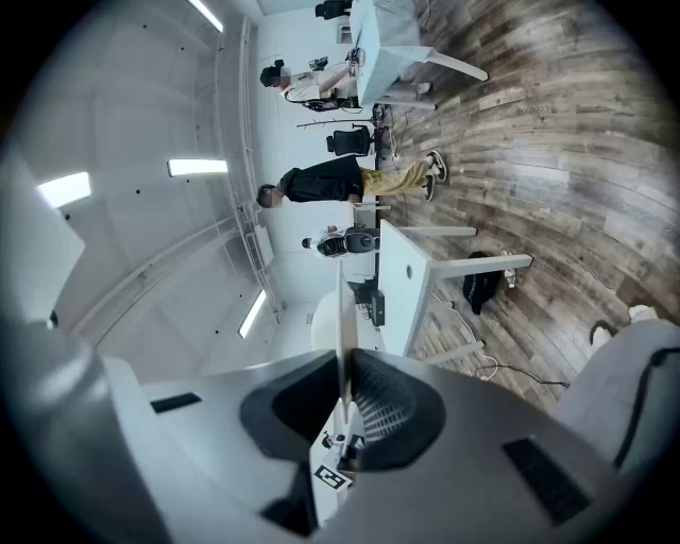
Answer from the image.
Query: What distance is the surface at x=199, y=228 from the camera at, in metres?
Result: It's 2.23 m away.
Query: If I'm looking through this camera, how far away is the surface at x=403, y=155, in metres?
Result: It's roughly 1.95 m from the lens.
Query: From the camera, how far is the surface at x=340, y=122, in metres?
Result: It's roughly 2.62 m from the lens.
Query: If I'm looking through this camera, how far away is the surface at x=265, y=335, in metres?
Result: Depth: 3.72 m.
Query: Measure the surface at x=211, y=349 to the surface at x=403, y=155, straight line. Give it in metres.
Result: ~4.33 m
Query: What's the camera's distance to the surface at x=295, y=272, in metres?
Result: Somewhere near 4.46 m.
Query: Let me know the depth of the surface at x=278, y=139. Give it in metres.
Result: 2.76 m from the camera.
